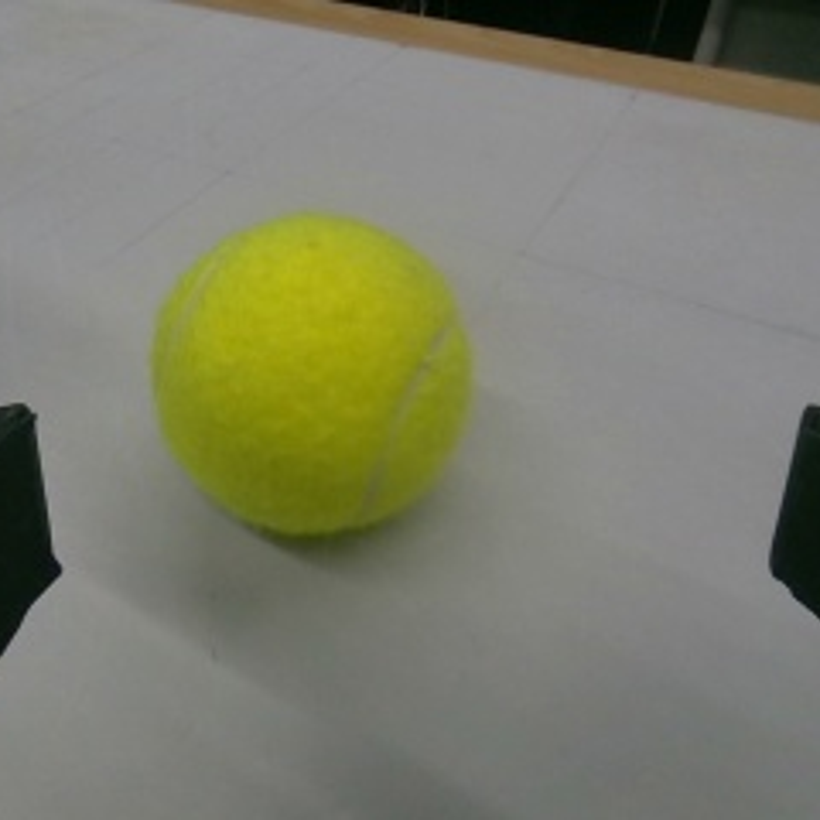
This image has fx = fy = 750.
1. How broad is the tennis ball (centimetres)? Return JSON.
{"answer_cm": 6.2}
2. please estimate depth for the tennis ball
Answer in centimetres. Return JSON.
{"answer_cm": 12.9}
